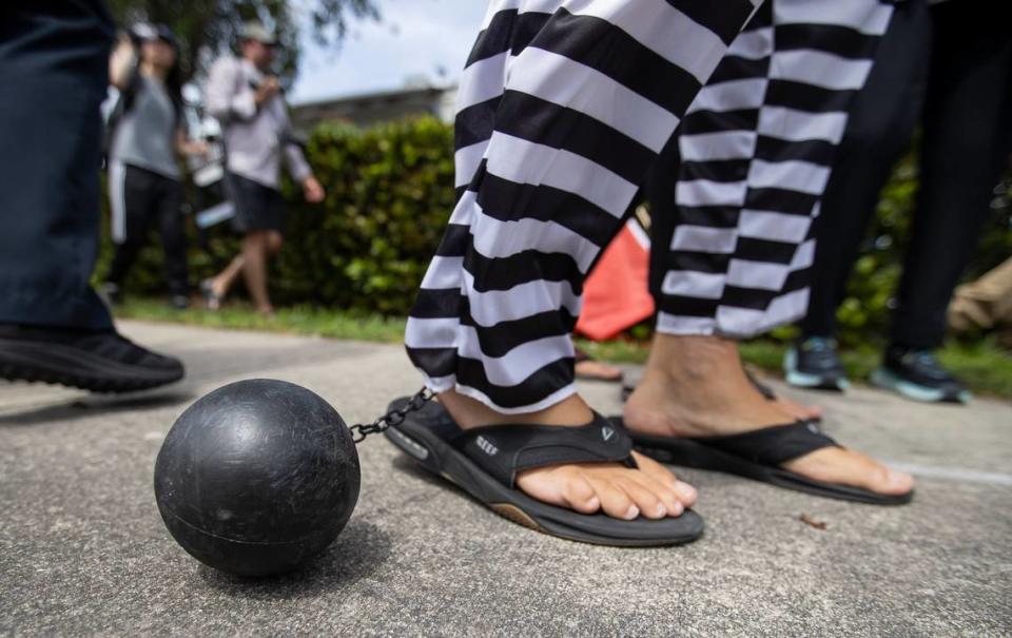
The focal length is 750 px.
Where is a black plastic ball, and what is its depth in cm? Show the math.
Position in the image: (256, 478)
Opposite edges: (161, 516), (351, 438)
Size in the image = √((351 - 161)² + (516 - 438)²) = 205 px
True size ≈ 13.4 cm
Distance = focal length · true size / size in the image = 750 · 13.4 / 205 = 49.0 cm
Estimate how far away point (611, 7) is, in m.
0.551
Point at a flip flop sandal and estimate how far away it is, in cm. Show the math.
Position in the image: (527, 451)
Opposite edges: (391, 426), (701, 534)
Size in the image = √((701 - 391)² + (534 - 426)²) = 328 px
True size ≈ 27.8 cm
Distance = focal length · true size / size in the image = 750 · 27.8 / 328 = 63.6 cm
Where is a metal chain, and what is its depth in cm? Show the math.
Position in the image: (391, 417)
Opposite edges: (351, 439), (434, 392)
Size in the image = √((434 - 351)² + (439 - 392)²) = 95 px
True size ≈ 8.4 cm
Distance = focal length · true size / size in the image = 750 · 8.4 / 95 = 66.3 cm
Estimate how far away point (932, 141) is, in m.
1.257
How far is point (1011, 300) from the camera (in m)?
1.661
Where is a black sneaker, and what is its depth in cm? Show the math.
Position in the image: (918, 377)
Opposite edges: (882, 364), (970, 395)
Size in the image = √((970 - 882)² + (395 - 364)²) = 93 px
True size ≈ 15.9 cm
Distance = focal length · true size / size in the image = 750 · 15.9 / 93 = 128.2 cm
